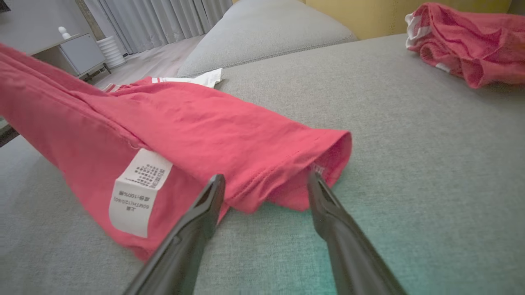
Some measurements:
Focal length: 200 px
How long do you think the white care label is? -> Approximately 0.059 m
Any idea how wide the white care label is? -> Approximately 0.028 m
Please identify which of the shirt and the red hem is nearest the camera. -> The red hem
